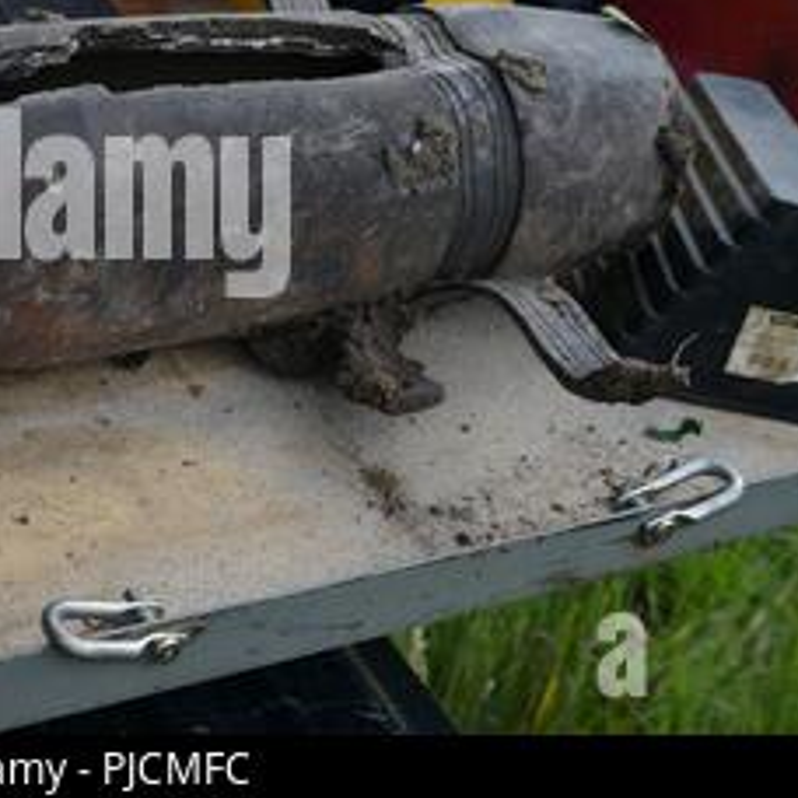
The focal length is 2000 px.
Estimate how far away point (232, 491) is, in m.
1.147
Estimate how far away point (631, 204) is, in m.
1.271
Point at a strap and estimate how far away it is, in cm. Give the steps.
Position in the image: (579, 344)
Edge pixels: (470, 281), (656, 397)
Span in pixels = sqrt((656 - 470)^2 + (397 - 281)^2) = 219 px
True span: about 12.8 cm
Distance = focal length * true span / span in pixels = 2000 * 12.8 / 219 = 116.9 cm
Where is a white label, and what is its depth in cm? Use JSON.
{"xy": [775, 348], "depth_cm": 128.1}
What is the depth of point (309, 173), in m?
1.157
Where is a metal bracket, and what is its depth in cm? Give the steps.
Position in the image: (113, 631)
Edge pixels: (43, 624), (190, 638)
Span in pixels = sqrt((190 - 43)^2 + (638 - 624)^2) = 148 px
True span: about 7.6 cm
Distance = focal length * true span / span in pixels = 2000 * 7.6 / 148 = 102.7 cm
